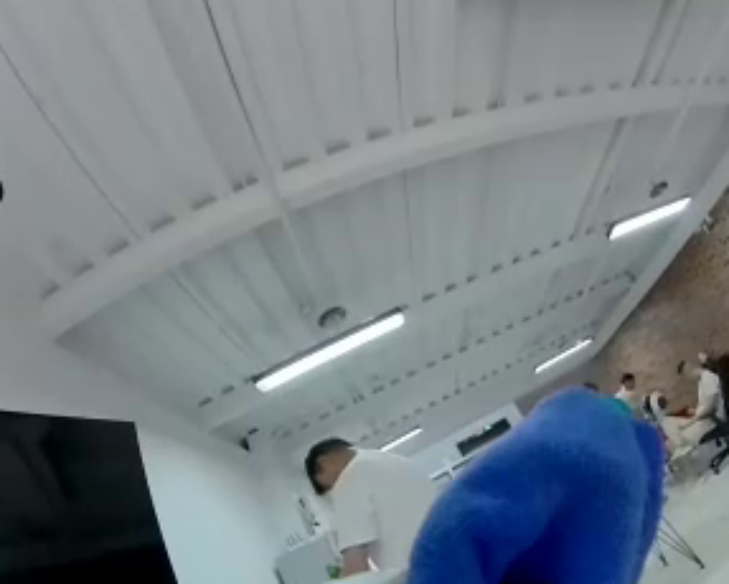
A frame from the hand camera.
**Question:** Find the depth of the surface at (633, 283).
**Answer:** The camera is 443 centimetres from the surface at (633, 283).

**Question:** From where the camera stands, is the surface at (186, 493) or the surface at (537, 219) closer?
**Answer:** The surface at (186, 493) is closer.

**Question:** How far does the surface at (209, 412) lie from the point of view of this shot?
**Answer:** 336 centimetres from the camera.

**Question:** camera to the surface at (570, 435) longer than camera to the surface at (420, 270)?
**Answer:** No

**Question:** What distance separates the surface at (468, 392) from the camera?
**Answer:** Roughly 473 centimetres.

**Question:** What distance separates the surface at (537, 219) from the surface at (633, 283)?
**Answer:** It's about 242 centimetres.

